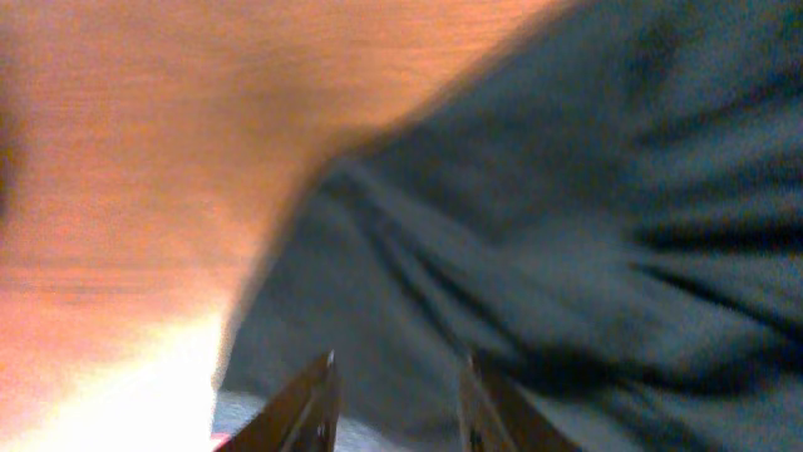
From fingertips to the dark fabric at pixel [561, 232], what's the distance? Answer in a sentence. -> The gap between the jaw tips and the dark fabric at pixel [561, 232] is about 177 millimetres.
